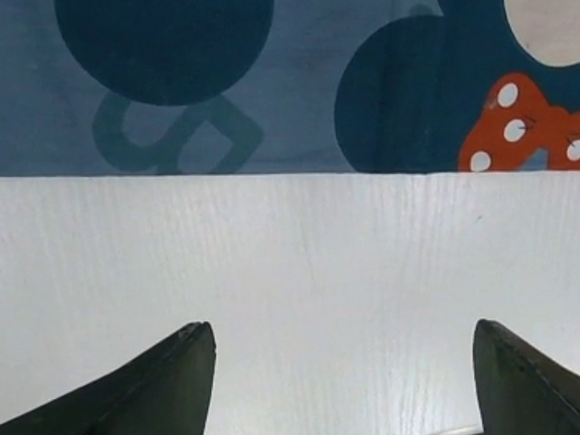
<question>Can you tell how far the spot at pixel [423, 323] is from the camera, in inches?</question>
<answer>11.5 inches</answer>
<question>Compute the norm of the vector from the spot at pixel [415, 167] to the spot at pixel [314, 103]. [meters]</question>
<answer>0.052 meters</answer>
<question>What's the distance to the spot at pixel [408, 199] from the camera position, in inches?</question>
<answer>10.4 inches</answer>
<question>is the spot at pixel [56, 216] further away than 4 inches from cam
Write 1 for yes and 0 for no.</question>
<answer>1</answer>
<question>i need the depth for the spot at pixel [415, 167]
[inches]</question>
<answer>10.1 inches</answer>
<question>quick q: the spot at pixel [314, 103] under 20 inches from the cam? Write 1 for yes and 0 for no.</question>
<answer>1</answer>
